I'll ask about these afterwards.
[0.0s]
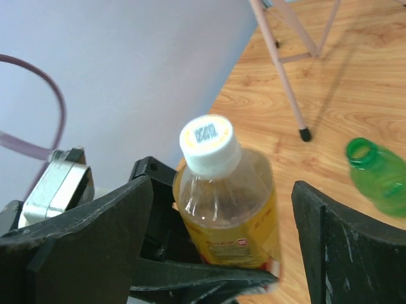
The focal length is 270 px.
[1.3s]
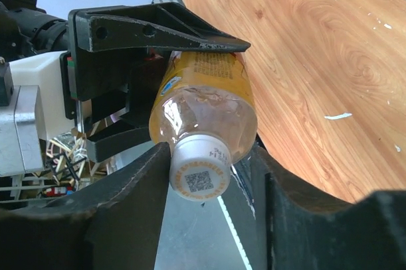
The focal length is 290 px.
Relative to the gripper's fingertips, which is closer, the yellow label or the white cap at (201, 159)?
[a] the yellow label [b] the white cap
b
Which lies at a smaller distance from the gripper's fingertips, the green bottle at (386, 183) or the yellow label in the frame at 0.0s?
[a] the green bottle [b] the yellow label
b
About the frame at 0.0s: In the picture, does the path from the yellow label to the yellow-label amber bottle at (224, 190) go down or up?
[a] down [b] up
b
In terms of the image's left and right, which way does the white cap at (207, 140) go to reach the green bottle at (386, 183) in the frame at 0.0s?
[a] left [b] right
b
